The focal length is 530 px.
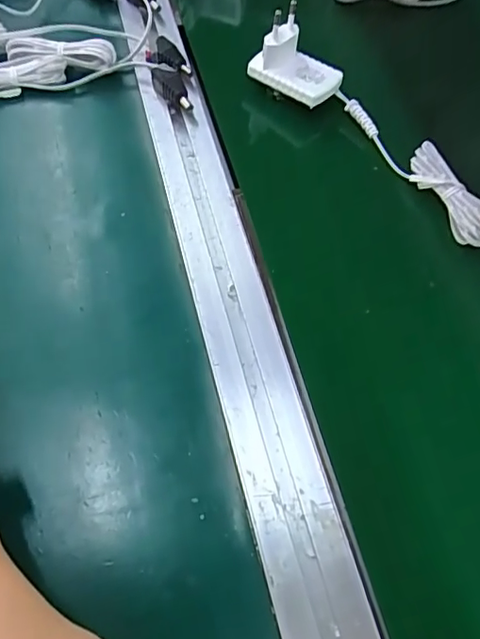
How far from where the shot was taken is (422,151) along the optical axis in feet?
1.13

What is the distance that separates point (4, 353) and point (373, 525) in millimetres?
372

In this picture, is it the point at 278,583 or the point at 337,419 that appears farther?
the point at 337,419

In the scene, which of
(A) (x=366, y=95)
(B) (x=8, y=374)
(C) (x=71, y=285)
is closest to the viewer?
(B) (x=8, y=374)

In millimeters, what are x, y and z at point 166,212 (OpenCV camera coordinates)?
(-45, -65, 320)

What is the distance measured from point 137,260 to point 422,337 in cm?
26.4

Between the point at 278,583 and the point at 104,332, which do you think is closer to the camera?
the point at 278,583

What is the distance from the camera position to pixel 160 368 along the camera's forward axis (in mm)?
277

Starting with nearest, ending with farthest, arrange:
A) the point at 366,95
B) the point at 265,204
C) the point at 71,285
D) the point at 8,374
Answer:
1. the point at 8,374
2. the point at 71,285
3. the point at 265,204
4. the point at 366,95

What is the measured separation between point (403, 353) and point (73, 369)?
0.965 feet

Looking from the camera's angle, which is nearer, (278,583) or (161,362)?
(278,583)

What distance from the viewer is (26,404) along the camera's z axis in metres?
0.26

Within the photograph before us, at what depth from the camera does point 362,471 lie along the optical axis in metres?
0.50

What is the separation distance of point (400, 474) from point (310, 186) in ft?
0.90

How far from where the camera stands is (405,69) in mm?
527

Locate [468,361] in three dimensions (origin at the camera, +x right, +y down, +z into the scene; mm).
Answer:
(192, 35, 456)

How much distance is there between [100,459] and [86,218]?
14.1 cm

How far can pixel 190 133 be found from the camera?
35.5cm

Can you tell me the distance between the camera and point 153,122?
34.6cm

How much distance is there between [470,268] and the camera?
0.41 meters

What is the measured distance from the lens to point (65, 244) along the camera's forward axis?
0.998 feet

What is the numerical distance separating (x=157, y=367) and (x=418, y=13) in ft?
1.32

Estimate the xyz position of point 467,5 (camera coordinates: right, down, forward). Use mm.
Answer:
(204, -282, 472)
